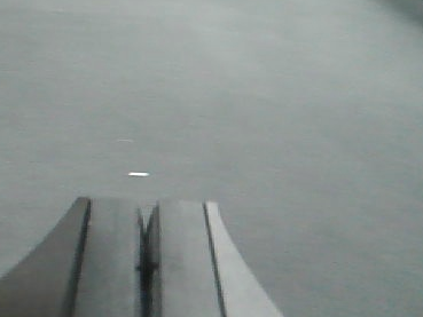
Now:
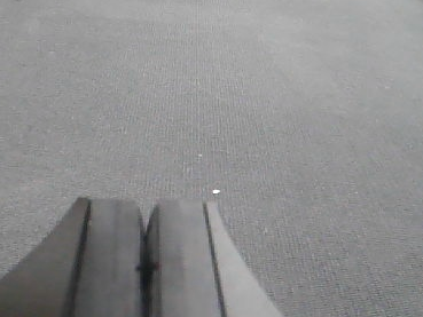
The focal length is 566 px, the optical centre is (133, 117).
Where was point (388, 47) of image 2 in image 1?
[315, 33]
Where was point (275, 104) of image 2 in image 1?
[205, 90]
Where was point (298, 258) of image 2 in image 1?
hidden
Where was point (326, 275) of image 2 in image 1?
[245, 248]
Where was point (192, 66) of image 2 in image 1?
[124, 56]
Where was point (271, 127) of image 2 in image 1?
[199, 112]
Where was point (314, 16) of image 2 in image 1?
[247, 5]
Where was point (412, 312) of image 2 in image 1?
[324, 279]
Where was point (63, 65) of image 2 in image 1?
out of view
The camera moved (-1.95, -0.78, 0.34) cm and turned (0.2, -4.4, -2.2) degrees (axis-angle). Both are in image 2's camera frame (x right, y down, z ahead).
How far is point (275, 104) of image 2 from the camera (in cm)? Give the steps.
Match in image 1: (205, 90)
Lens distortion: small
With the camera's turn undone = (205, 90) rotated by (-0.2, 4.4, 2.2) degrees = (251, 95)
Parallax in x = 251 - 275 = -24 px
Pixels from centre = 251 - 133 = 118 px
Depth = (focal length * move right - pixels from centre * move ahead) / parallax = (566 * (-1.95) - 118 * 0.34) / (-24) = (-1103.7 - 40.12) / (-24) = -1143.82 / (-24) = 47.7 cm
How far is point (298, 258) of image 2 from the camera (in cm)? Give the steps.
Match in image 1: hidden, so can't triangulate
Estimated depth: about 30.6 cm
